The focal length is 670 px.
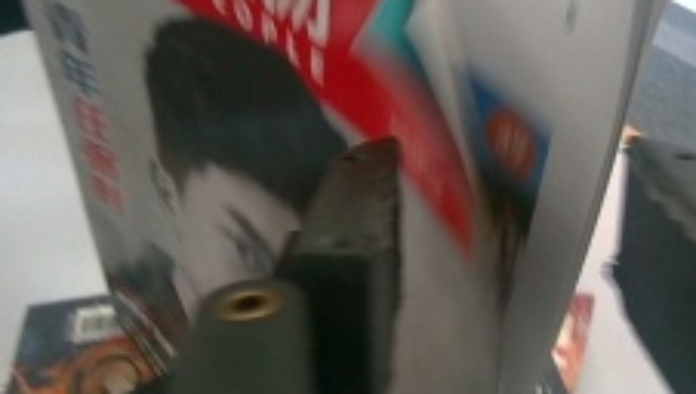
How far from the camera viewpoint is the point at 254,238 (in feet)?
0.690

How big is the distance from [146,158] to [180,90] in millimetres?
45

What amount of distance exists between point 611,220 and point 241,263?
327 millimetres

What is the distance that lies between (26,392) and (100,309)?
5.0 centimetres

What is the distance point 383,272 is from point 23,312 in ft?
1.267

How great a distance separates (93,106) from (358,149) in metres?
0.179

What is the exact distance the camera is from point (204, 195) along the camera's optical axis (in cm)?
22.3

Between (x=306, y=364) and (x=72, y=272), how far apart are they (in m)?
0.402

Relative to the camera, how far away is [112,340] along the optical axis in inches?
14.16

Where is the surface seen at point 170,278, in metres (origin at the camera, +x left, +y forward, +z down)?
(0.067, 0.277, 0.031)

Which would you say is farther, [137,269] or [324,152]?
[137,269]

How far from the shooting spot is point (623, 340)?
383 millimetres

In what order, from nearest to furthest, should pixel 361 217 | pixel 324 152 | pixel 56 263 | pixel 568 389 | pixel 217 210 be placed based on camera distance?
pixel 361 217
pixel 324 152
pixel 217 210
pixel 568 389
pixel 56 263

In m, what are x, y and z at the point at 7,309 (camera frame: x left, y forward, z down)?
(0.187, 0.414, 0.062)

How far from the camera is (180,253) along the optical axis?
25.9 cm

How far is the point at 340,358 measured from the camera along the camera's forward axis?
76mm

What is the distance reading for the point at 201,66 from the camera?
192 millimetres

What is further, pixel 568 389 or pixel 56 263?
pixel 56 263

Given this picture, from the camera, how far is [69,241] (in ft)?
1.471

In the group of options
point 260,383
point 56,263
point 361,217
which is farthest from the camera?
point 56,263

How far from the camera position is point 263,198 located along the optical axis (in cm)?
19.7

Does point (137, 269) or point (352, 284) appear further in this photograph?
point (137, 269)

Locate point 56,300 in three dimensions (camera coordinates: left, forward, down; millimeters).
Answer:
(163, 417, 58)
